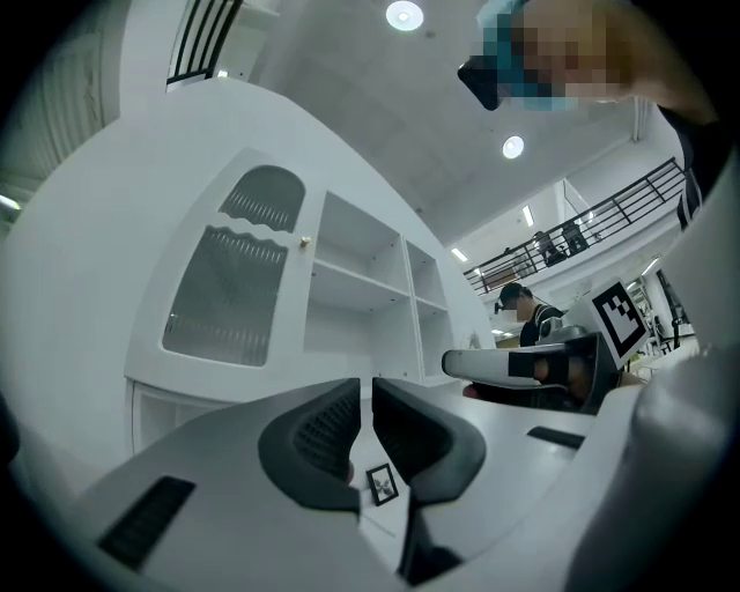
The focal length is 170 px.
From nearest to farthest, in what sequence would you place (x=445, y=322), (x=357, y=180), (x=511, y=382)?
(x=511, y=382), (x=445, y=322), (x=357, y=180)

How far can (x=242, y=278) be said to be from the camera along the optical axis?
29.5cm

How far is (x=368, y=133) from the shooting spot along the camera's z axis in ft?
10.431

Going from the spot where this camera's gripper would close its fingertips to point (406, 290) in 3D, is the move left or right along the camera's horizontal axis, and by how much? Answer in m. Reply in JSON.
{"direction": "right", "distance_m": 0.134}

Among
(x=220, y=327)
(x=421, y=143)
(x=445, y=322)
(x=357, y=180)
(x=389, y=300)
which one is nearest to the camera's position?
(x=220, y=327)

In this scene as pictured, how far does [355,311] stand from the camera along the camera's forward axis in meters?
0.744

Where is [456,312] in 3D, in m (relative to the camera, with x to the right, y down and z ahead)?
(0.755, 0.165, 1.421)

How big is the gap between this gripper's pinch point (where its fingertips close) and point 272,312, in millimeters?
271

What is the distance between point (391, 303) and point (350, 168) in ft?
3.999

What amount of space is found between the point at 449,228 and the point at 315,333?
566.9 cm

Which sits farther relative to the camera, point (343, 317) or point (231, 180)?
point (343, 317)

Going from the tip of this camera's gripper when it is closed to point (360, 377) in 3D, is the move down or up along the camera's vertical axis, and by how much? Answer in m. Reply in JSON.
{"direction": "down", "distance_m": 0.277}

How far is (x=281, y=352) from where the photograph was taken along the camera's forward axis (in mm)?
279

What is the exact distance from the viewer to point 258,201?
36.0cm

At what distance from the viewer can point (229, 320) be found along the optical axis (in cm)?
25.8

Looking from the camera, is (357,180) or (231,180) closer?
(231,180)

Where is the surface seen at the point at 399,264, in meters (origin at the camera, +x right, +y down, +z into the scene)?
(0.128, -0.126, 0.727)

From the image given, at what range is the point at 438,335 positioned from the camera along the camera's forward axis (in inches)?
30.91

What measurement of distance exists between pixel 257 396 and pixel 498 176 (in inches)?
231.83

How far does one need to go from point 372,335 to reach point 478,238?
6233 mm

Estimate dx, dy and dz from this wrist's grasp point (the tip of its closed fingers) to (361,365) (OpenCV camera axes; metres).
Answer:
(-0.040, 0.237, 0.560)

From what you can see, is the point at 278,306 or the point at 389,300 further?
the point at 389,300

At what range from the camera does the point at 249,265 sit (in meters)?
0.309

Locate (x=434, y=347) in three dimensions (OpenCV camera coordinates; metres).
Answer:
(0.310, 0.258, 0.788)

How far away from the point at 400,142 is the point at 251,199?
4638 millimetres

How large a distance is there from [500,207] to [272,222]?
5.848 meters

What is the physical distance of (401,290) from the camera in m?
0.678
